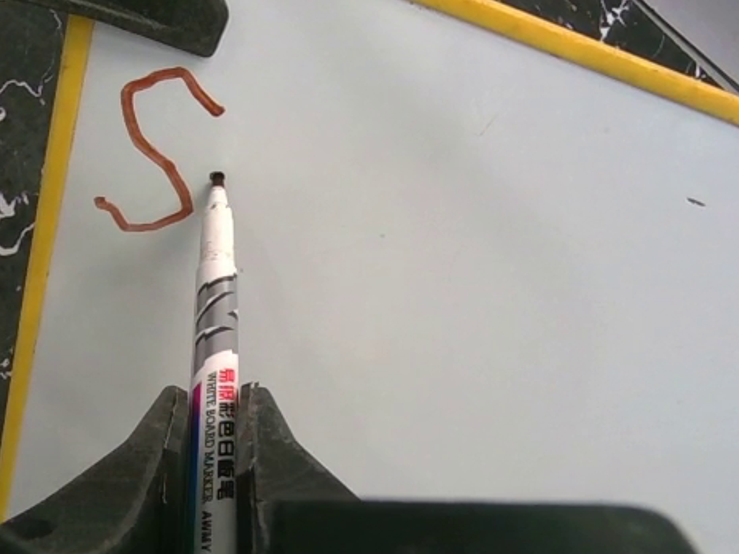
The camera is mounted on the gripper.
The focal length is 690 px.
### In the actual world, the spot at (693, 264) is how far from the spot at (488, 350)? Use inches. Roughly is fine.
3 inches

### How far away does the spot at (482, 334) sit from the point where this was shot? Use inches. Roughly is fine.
10 inches

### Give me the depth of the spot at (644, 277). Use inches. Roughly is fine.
9 inches

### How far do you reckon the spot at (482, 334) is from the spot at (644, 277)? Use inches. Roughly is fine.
2 inches

